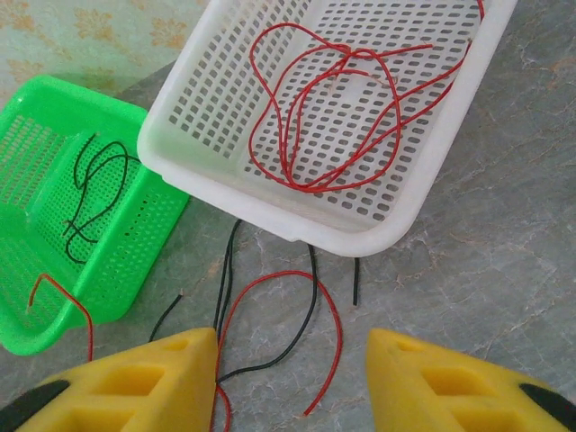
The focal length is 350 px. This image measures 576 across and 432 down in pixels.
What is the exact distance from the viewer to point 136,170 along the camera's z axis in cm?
47.8

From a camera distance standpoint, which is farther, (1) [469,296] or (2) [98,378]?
(1) [469,296]

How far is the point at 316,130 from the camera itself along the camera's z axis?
36.0 centimetres

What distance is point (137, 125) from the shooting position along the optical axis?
36.7 cm

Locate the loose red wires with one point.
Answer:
[333, 108]

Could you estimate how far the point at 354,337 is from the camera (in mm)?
288

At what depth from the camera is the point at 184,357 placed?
7.3cm

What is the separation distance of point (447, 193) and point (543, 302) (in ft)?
0.34

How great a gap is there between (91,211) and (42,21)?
25.4cm

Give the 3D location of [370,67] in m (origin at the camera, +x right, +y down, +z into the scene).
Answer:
(0.080, -0.147, 0.355)

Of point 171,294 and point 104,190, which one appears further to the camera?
point 104,190

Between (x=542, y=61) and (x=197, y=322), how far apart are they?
394mm

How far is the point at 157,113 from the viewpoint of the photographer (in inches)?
12.91

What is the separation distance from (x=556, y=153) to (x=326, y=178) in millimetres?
184

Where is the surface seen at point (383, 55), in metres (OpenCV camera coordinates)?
(0.093, -0.158, 0.351)

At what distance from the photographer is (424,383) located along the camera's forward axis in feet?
0.21

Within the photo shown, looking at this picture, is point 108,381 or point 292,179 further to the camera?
point 292,179

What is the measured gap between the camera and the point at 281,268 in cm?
33.7
